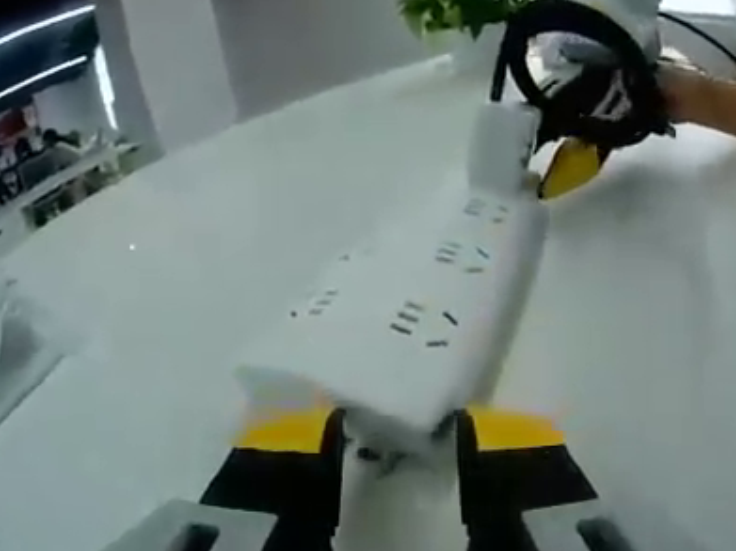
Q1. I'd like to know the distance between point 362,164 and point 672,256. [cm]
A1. Around 32.2 cm.

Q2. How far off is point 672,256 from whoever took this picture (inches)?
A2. Around 6.8 in.

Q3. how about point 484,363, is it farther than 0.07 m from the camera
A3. Yes.

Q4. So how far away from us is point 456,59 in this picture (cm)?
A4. Around 86.5 cm.

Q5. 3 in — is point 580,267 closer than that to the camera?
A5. No.

